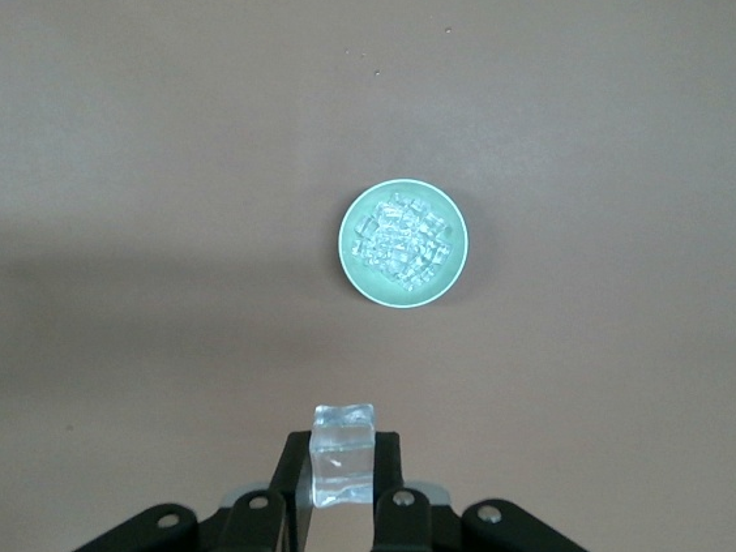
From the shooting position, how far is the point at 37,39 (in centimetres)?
55.0

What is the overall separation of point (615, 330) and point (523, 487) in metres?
0.224

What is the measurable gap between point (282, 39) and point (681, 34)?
1.417 feet

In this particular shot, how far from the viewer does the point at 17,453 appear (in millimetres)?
628

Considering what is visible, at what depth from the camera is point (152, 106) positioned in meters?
0.558

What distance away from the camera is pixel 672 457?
0.612 meters

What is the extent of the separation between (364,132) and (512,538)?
1.664 feet

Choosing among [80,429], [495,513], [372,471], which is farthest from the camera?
[80,429]

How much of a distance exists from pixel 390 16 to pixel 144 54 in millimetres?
271

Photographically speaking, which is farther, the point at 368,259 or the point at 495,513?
the point at 368,259

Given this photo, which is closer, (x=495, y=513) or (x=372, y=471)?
(x=495, y=513)

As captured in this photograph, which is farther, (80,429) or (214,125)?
(80,429)

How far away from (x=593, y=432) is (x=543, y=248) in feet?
0.778

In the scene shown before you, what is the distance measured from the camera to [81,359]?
0.606m

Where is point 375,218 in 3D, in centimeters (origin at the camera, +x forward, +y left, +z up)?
(55.0, -0.8, 6.2)

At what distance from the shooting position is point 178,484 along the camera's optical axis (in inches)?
24.78

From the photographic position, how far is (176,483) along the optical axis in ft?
2.064

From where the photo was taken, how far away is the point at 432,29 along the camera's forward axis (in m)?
0.541

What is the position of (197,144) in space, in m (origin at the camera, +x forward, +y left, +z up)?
(0.564, 0.190, 0.147)

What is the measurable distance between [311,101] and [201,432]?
413mm

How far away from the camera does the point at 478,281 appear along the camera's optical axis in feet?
1.910

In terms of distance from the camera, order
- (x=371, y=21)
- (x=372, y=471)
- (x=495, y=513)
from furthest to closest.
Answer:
(x=371, y=21)
(x=372, y=471)
(x=495, y=513)

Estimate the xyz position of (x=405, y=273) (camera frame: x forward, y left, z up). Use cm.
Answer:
(56.0, -4.1, 0.3)
